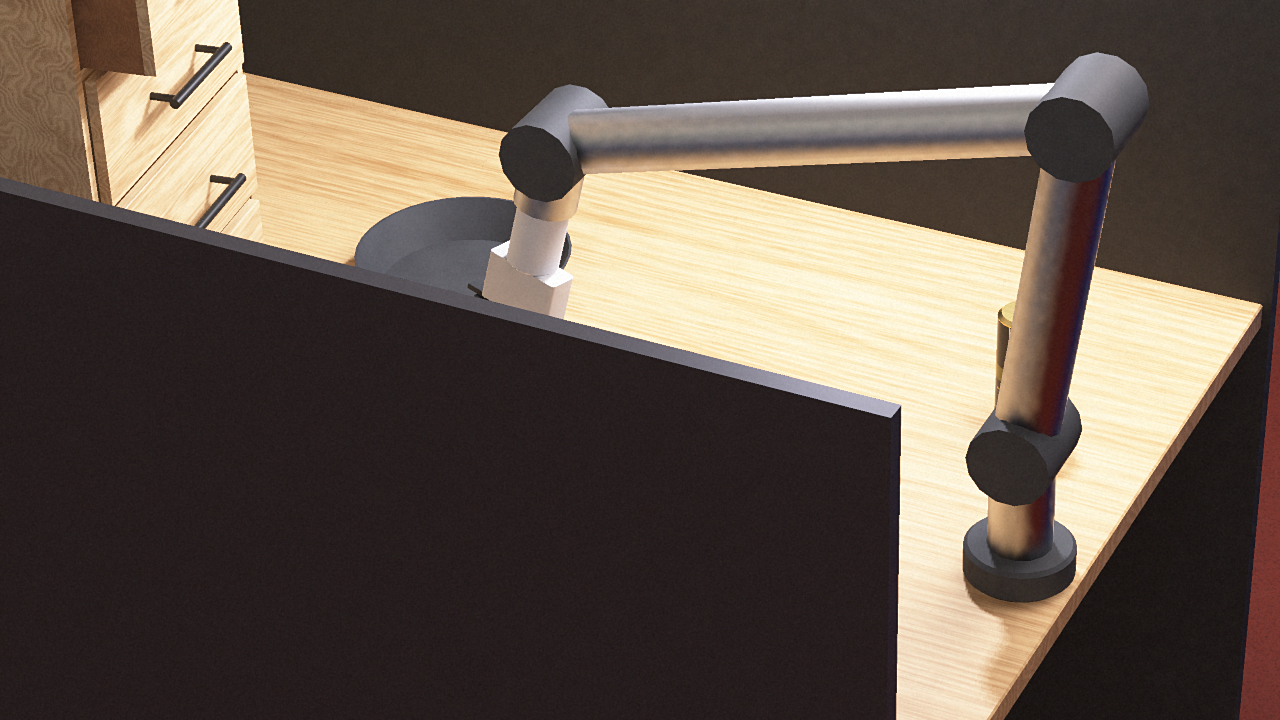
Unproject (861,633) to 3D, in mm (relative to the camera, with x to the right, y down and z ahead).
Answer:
(178, 219, 2598)

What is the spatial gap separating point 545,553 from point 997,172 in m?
1.054

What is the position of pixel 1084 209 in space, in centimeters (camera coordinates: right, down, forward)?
(39.1, -13.2, 284.8)

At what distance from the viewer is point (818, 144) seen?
9.671ft

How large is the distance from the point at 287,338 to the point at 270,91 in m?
1.306

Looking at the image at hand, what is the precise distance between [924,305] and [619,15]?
20.10 inches

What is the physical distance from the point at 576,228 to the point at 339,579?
923 millimetres

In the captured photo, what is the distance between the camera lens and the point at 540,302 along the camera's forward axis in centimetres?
320.5

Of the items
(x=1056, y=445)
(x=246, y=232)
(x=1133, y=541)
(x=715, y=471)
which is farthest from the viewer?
(x=1133, y=541)

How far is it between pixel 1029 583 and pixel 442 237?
0.915m

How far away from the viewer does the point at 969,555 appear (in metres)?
3.089

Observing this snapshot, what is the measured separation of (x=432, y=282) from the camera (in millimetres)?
3593

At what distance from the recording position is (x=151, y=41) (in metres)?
3.011

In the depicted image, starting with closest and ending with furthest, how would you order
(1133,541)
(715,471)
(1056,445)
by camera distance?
(715,471)
(1056,445)
(1133,541)

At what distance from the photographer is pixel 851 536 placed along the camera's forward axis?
255.2 cm

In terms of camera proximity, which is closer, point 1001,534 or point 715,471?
point 715,471

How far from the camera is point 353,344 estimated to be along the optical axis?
2702mm

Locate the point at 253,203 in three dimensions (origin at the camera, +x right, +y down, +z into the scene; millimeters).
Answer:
(-413, -167, 3462)

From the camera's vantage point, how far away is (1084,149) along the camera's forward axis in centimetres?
279.2

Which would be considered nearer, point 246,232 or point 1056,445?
point 1056,445

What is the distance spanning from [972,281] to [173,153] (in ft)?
2.959

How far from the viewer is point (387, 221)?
3.634 metres
